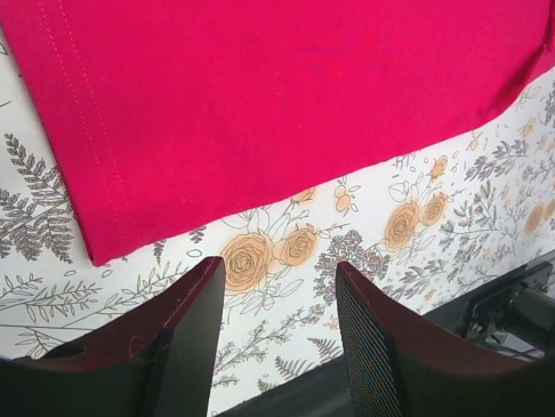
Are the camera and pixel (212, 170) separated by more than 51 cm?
nope

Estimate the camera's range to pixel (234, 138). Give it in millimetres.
approximately 226 mm

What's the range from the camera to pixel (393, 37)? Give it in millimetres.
approximately 267 mm

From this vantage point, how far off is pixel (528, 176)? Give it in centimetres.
approximately 46.2 cm

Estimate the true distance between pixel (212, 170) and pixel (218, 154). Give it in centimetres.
approximately 0.8 cm

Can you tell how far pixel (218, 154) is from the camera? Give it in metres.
approximately 0.224 m

